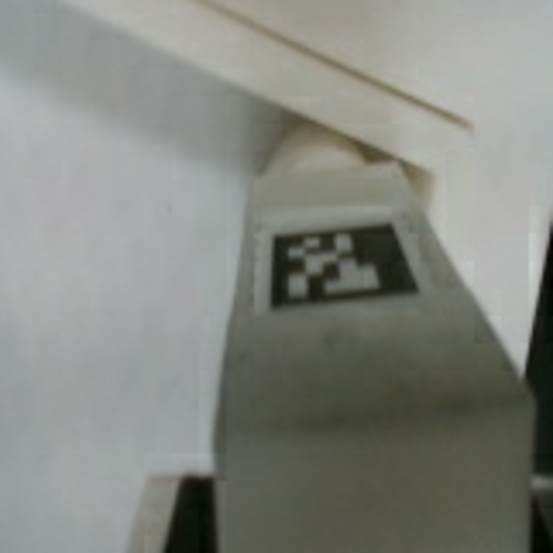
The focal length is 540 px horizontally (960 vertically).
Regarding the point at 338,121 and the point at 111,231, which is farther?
the point at 111,231

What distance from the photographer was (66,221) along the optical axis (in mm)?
141

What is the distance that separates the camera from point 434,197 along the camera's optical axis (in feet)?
0.371

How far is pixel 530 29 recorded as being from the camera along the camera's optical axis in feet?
0.352

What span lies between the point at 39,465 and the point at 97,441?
0.62 inches

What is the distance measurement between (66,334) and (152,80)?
0.044 m

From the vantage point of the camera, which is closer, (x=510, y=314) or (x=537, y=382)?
(x=510, y=314)

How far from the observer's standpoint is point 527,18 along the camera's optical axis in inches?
4.21

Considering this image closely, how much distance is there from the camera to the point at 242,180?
139mm

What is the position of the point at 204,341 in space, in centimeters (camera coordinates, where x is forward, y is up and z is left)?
(14.6, -1.0, 1.9)

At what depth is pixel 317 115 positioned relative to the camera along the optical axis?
11.1 centimetres

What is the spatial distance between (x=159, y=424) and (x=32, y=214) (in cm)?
4.4

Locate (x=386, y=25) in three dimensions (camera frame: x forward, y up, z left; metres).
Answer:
(0.107, 0.029, -0.022)

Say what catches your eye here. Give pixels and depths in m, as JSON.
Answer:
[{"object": "tabletop", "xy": [63, 228], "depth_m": 0.141}]

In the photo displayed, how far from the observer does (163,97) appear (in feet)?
0.447

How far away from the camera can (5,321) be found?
0.145 meters

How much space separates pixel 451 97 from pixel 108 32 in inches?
3.22

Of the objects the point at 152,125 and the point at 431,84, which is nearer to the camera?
the point at 431,84
